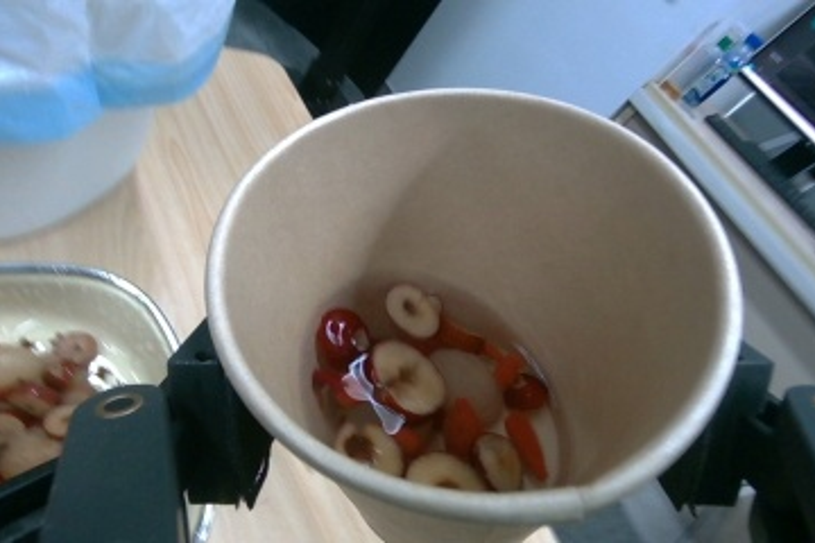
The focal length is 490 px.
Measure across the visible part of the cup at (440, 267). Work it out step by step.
Actual size ≈ 7.4 cm
Opposite edges: (297, 131), (657, 474)
Size in the image = √((657 − 297)² + (474 − 131)²) = 497 px
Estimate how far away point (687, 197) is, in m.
0.076
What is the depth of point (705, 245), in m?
0.072
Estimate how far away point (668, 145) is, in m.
1.230
